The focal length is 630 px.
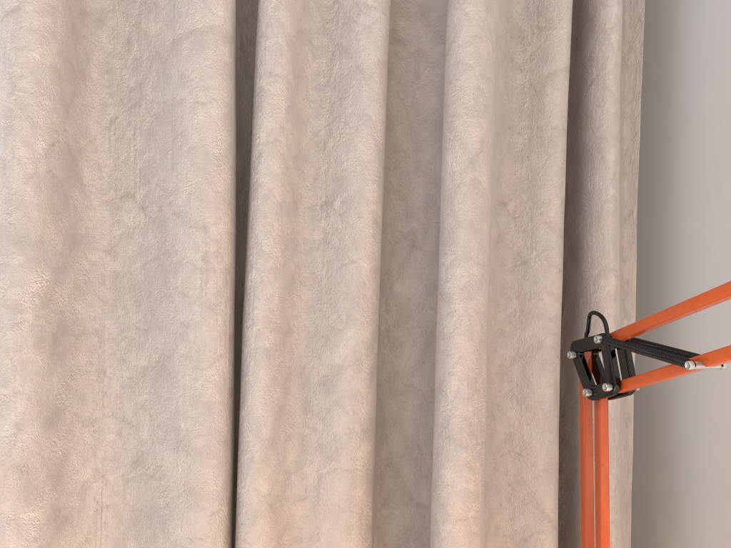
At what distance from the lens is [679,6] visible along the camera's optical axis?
2.29ft

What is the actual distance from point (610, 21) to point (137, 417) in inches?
23.9

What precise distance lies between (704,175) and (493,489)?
15.4 inches

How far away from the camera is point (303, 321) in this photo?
0.62 metres

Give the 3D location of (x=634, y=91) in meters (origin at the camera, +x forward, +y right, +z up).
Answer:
(0.66, 0.28, 0.19)

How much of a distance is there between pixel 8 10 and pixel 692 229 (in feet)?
2.21

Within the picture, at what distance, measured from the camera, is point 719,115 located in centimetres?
64

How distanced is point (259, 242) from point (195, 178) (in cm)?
8

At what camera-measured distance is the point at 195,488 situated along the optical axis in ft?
1.86

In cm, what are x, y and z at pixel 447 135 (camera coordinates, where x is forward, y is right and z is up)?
(60, 8, 13)

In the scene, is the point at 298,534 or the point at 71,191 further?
the point at 298,534

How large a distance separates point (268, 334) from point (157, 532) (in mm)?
206

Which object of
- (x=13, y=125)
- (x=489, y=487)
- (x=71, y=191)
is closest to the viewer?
(x=13, y=125)

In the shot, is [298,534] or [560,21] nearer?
[298,534]

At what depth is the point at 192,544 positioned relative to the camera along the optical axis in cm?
57

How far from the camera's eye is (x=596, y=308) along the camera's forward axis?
0.65m

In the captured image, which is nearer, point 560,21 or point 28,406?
point 28,406

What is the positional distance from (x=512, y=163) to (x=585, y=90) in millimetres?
112

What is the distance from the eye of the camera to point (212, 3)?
56 centimetres

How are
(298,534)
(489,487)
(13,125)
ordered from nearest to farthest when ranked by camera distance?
(13,125) < (298,534) < (489,487)

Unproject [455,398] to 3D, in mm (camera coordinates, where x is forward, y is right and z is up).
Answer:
(583, 82, -117)

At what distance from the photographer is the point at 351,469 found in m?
0.61

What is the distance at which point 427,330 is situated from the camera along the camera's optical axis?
683 millimetres
